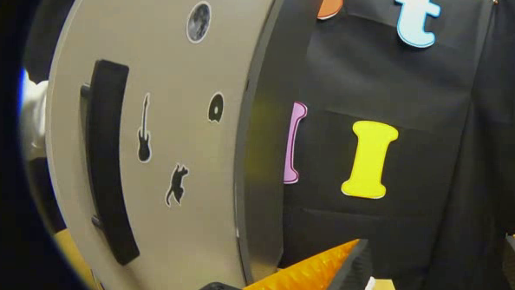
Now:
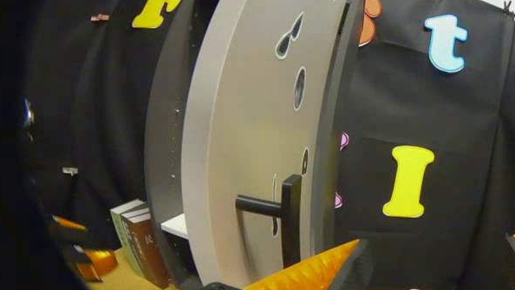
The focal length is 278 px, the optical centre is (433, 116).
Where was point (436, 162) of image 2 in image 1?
[400, 140]
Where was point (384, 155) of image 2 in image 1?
[344, 130]
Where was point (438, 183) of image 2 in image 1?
[401, 163]
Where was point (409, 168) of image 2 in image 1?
[371, 144]
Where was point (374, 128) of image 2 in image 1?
[335, 101]
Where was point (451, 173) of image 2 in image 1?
[416, 152]
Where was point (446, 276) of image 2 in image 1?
[411, 265]
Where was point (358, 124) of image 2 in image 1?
[317, 96]
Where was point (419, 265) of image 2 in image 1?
[381, 250]
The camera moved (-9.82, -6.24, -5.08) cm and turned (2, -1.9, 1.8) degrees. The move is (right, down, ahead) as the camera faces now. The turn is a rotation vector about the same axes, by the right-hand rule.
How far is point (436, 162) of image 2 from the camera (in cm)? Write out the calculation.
In image 1: (400, 140)
Lens distortion: too large to triangulate
Depth ~ 109.9 cm
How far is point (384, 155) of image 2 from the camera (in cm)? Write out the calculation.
In image 1: (344, 130)
Lens distortion: too large to triangulate
Depth ~ 99.9 cm
